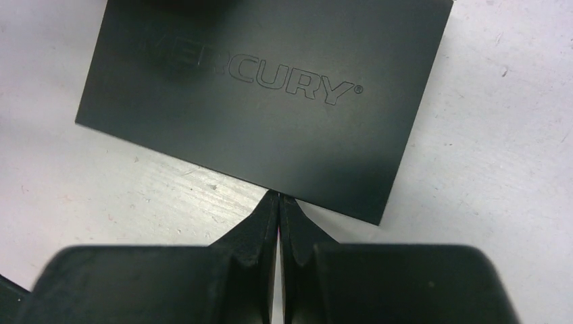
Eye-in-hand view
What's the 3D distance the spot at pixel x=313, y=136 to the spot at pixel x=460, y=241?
about 9.0 cm
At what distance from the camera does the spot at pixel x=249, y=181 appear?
about 13.8 cm
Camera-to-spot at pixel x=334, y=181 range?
about 12.8 cm
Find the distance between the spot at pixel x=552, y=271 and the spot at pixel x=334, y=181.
about 11.2 cm
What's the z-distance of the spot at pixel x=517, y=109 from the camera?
about 13.8 cm
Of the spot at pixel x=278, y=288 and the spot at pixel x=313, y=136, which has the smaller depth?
the spot at pixel x=278, y=288
